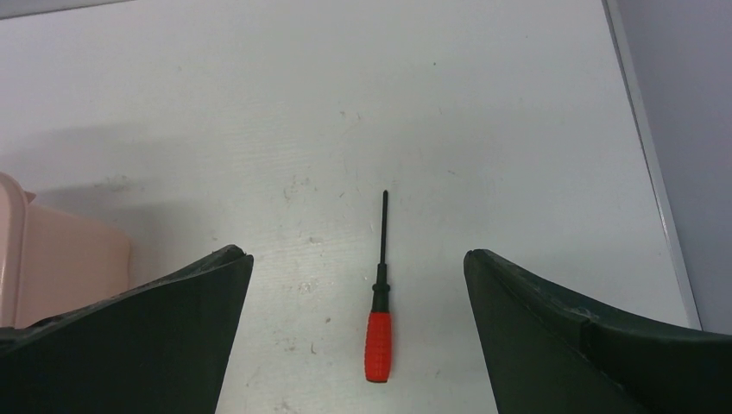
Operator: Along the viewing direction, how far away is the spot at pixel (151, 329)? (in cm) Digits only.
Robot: 8.2
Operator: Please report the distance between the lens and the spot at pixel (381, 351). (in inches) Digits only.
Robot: 12.2
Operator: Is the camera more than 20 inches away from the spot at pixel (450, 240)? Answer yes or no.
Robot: No.
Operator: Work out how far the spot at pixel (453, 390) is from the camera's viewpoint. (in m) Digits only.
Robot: 0.321
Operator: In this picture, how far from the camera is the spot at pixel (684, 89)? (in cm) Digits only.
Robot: 32.5
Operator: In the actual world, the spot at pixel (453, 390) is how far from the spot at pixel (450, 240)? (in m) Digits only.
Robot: 0.130
